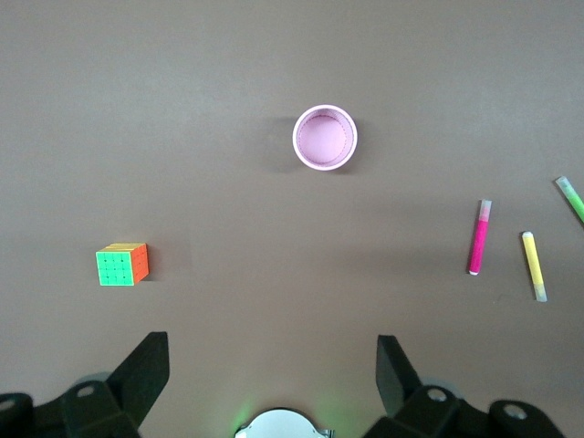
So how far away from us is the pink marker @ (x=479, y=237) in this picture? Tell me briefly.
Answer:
0.604 m, roughly.
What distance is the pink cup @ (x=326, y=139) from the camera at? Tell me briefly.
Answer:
It's 0.578 m away.
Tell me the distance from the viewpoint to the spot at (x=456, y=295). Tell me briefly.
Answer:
About 0.632 m from the camera.
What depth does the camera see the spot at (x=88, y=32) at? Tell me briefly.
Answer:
Somewhere near 0.566 m.
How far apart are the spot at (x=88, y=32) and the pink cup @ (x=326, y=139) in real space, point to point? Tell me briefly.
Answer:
~0.422 m
